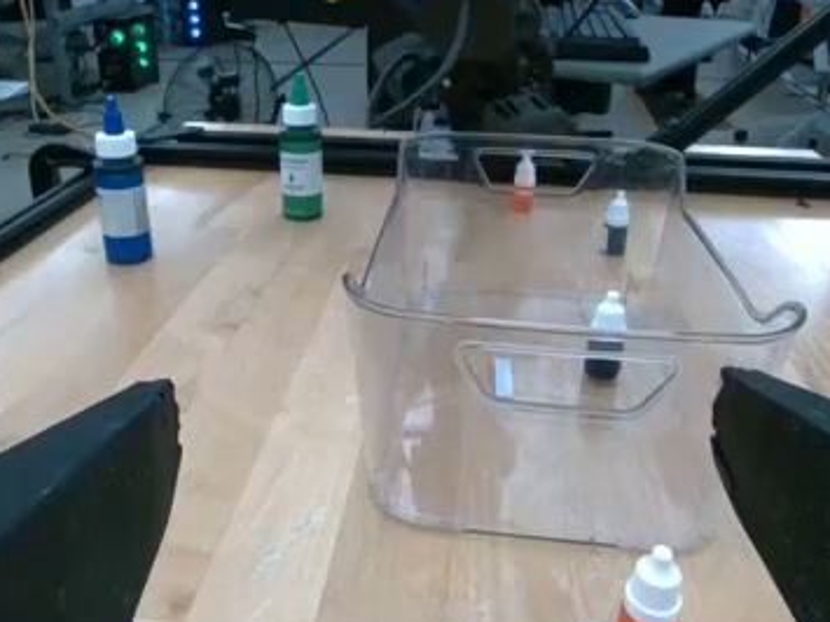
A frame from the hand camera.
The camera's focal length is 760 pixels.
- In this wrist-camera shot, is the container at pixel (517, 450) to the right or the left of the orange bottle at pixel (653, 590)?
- Left.
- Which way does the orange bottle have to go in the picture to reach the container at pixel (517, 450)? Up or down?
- Up.
